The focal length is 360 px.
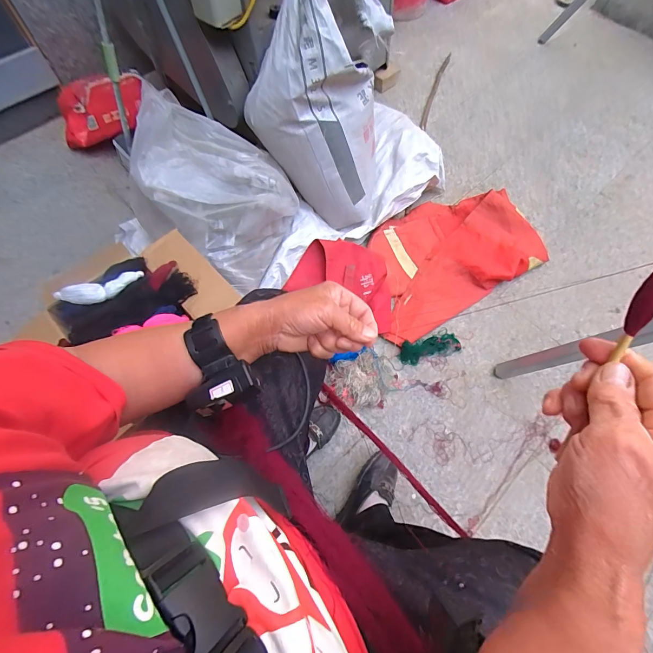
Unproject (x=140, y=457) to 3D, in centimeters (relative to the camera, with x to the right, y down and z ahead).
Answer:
(-14.2, 10.1, 27.4)

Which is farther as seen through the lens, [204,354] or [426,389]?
[426,389]

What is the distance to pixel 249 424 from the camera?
0.410 m

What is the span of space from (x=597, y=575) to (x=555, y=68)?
209.5 centimetres

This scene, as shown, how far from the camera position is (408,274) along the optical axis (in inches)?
40.47

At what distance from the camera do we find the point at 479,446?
33.83 inches

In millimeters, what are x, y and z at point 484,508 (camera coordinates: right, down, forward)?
(358, 413, 808)

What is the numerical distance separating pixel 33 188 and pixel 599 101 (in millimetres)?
2173

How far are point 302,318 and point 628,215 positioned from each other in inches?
54.62

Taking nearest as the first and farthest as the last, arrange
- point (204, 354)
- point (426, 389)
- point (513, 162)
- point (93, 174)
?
1. point (204, 354)
2. point (426, 389)
3. point (93, 174)
4. point (513, 162)

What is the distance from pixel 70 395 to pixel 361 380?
62.9cm

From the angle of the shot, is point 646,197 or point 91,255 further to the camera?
point 646,197

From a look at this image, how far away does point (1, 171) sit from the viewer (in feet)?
3.624

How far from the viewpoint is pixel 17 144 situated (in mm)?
1120

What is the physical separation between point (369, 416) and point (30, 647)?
0.776m

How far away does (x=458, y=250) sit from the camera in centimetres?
104.4

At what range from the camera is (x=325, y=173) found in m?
0.903

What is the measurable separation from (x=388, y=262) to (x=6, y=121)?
1208 millimetres

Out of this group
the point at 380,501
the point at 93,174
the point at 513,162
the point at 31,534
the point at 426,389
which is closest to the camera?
the point at 31,534

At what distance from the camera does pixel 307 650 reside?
21.2 centimetres

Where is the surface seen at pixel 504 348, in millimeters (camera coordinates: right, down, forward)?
(480, 60, 960)

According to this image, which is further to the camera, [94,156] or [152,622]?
[94,156]

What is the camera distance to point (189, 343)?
1.147 feet
